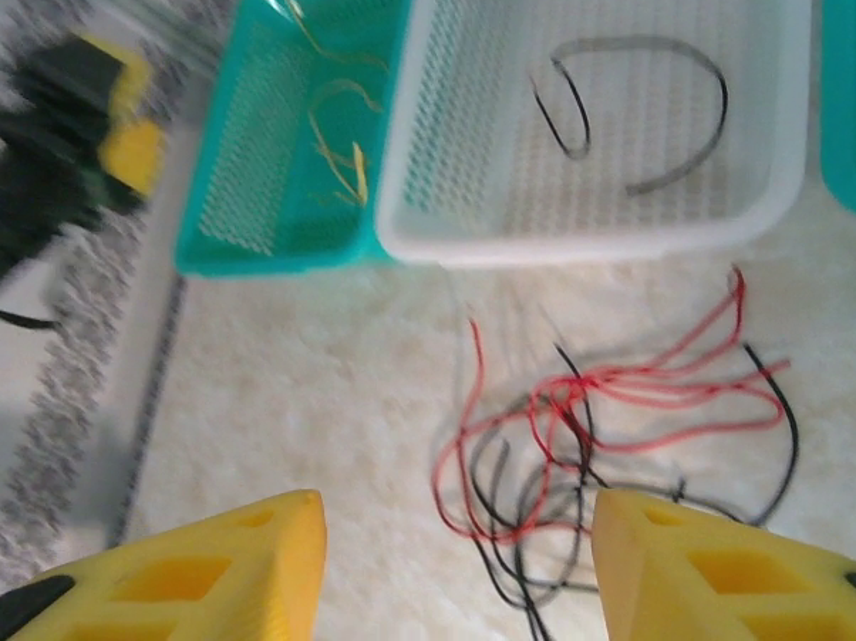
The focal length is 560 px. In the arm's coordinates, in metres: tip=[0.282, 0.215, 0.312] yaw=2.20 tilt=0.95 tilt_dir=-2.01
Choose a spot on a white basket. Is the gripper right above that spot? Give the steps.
White basket: at (481, 189)
Spot straight below the gripper: (738, 507)
Error right in the image ≈ -0.152 m
Error up in the image ≈ 0.249 m
Image right, in the arm's axes = (cos(yaw), sin(yaw)) = (cos(2.20), sin(2.20)) = (-0.589, 0.808)
Image up, in the arm's axes = (-sin(yaw), cos(yaw)) = (-0.808, -0.589)
Move = error right × image right + error up × image up = -0.152 × (-0.589, 0.808) + 0.249 × (-0.808, -0.589) = (-0.112, -0.269) m
New position = tip + move = (0.282, 0.215) + (-0.112, -0.269) = (0.170, -0.054) m
Length of the move = √((-0.112)² + (-0.269)²) = 0.291 m
Lined up (within 0.02 m)? 0.291 ≥ 0.02, so no
